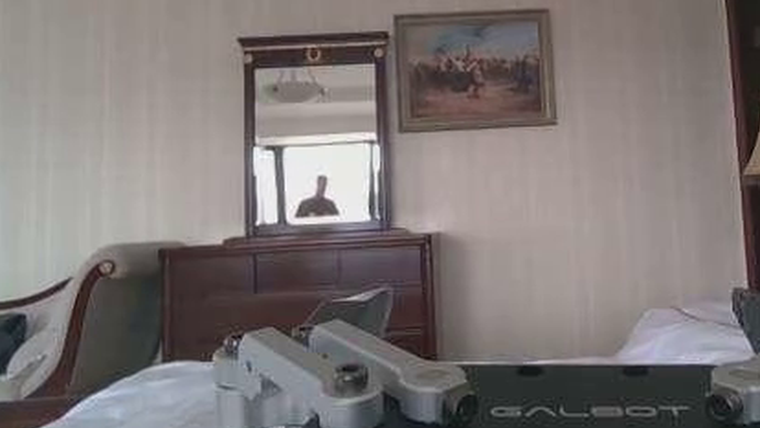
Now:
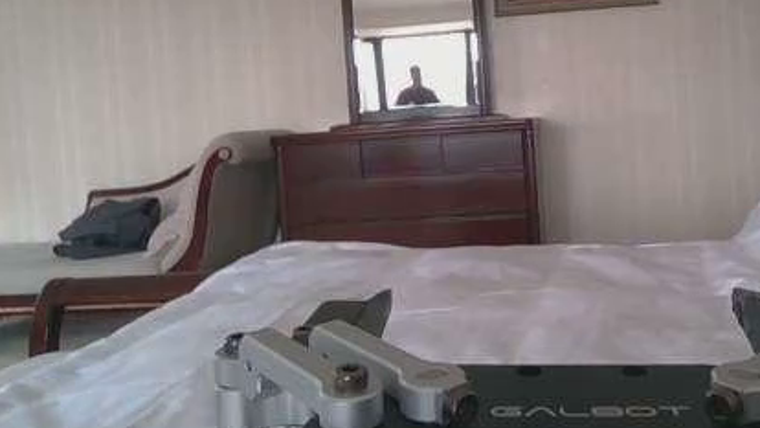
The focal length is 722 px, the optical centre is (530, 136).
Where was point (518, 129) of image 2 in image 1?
[418, 244]
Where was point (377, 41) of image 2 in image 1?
[278, 149]
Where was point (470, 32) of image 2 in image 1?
[374, 143]
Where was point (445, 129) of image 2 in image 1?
[343, 243]
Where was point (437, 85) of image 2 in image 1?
[338, 198]
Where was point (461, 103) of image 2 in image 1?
[362, 217]
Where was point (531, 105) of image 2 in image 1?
[431, 220]
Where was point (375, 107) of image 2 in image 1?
[273, 219]
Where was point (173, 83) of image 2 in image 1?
[55, 191]
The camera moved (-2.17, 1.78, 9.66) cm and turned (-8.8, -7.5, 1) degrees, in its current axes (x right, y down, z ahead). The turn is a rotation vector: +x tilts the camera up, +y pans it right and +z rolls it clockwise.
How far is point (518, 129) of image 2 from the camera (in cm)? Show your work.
Same point in image 1: (418, 244)
Lens distortion: small
Without the rotation = (418, 244) rotated by (8.8, 7.5, -1) degrees = (515, 133)
Parallax in y = 133 − 129 = 4 px, too small to triangulate
Estimated depth ≈ 309.3 cm
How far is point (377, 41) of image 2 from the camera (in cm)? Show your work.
Same point in image 1: (278, 149)
Lens distortion: small
Without the rotation = (278, 149) rotated by (8.8, 7.5, -1) degrees = (378, 42)
Parallax in x = 378 − 377 = 1 px, too small to triangulate
Estimated depth ≈ 356.1 cm
